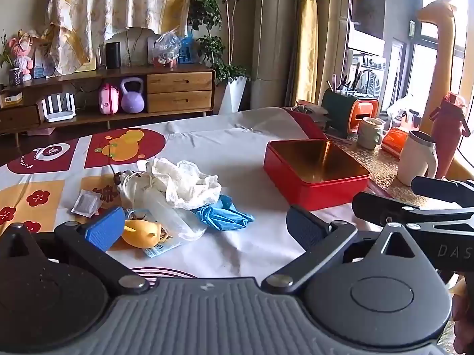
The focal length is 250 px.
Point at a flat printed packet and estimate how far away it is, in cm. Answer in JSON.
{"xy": [160, 248], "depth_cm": 35.1}
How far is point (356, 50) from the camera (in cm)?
184.5
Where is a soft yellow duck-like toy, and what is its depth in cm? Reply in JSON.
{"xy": [141, 232], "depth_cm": 33.4}
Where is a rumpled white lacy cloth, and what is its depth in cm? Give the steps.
Position in the image: (185, 182)
Endpoints: (151, 181), (221, 189)
Apparent size = sqrt((221 - 151)^2 + (189 - 181)^2) = 70 px
Physical size: about 12.8 cm
Depth = focal length * physical size / apparent size = 250 * 12.8 / 70 = 45.7 cm
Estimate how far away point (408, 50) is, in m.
2.178
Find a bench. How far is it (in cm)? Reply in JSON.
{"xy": [242, 259], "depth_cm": 34.1}
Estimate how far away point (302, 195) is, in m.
0.426
